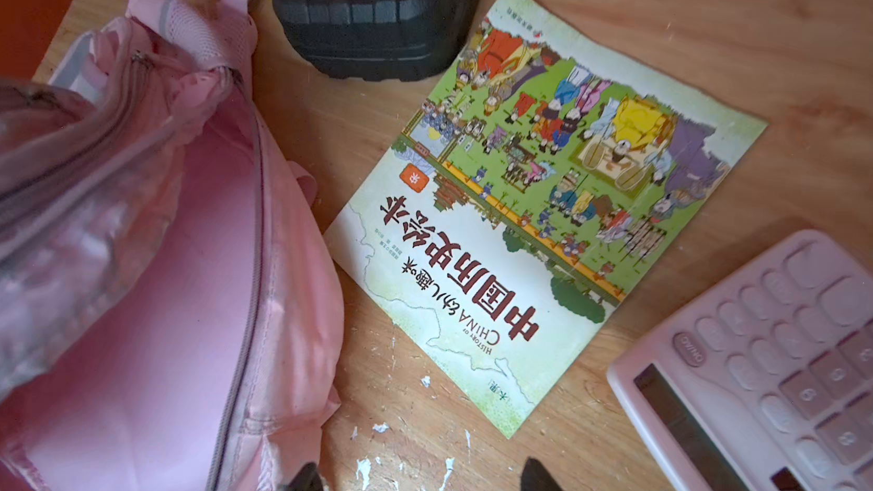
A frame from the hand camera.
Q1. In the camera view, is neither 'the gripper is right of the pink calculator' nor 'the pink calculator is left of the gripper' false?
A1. No

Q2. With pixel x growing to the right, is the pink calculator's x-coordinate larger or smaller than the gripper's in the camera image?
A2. Larger

